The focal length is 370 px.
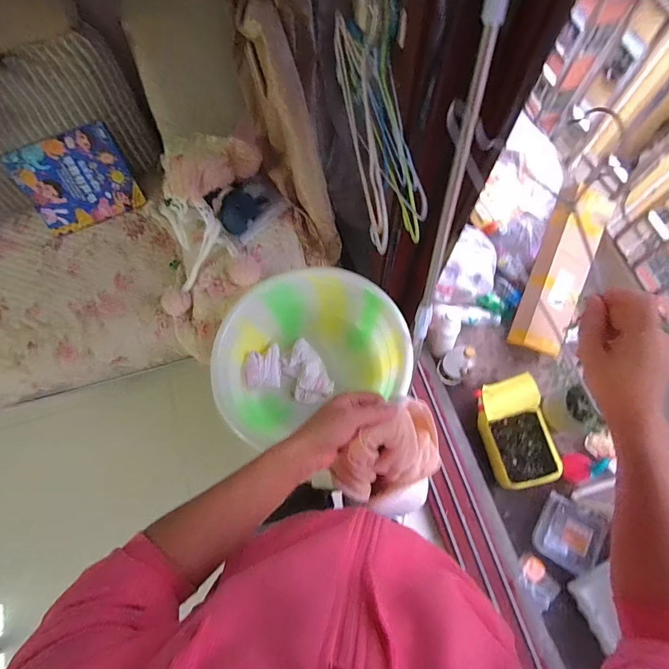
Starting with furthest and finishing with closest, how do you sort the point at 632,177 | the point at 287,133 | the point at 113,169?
the point at 632,177 → the point at 113,169 → the point at 287,133

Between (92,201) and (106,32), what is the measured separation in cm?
46.9

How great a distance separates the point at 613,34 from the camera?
122.8 cm

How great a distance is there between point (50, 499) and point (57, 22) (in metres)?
1.694

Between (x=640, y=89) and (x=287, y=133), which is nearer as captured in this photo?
(x=287, y=133)

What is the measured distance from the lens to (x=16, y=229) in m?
1.172

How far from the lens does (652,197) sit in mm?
1274

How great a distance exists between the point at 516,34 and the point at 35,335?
1.241 metres

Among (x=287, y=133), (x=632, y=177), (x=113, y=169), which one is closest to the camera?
(x=287, y=133)

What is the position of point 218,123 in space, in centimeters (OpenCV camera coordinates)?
(-38.2, -69.9, 122.4)

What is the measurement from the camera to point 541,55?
1.440 feet

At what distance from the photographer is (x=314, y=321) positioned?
104.8 cm

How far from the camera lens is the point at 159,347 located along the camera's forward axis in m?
1.084

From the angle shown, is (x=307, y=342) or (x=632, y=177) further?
(x=632, y=177)

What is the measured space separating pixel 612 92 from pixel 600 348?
148.5cm

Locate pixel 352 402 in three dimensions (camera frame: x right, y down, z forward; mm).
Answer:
(21, 78, 425)

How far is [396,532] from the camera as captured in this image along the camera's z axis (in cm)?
38.0

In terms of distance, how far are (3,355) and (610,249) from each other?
2.090m

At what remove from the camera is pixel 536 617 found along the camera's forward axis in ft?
3.830

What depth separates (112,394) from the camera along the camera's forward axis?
1.494m

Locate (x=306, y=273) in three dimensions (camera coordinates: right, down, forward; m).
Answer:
(-0.075, -0.162, 0.976)

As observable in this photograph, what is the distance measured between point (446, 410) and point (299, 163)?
92.6 centimetres

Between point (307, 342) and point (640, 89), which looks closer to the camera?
point (307, 342)
